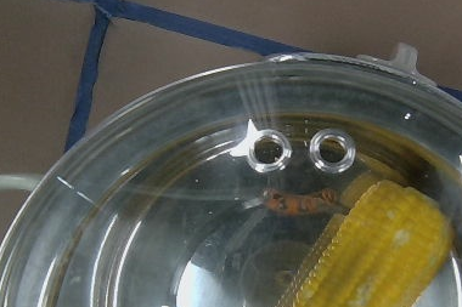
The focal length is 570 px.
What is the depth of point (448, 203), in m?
0.242
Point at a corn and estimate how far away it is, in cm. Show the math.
Location: (376, 256)
Opposite edges: (322, 235), (417, 296)
Apparent span = sqrt((417 - 322)**2 + (296 - 235)**2) = 113 px
Physical span ~ 5.1 cm
Depth = focal length * physical span / apparent span = 570 * 5.1 / 113 = 25.7 cm
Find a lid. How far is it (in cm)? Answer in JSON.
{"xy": [322, 195], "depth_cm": 29.3}
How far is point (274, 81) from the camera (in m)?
0.208
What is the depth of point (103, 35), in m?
0.329
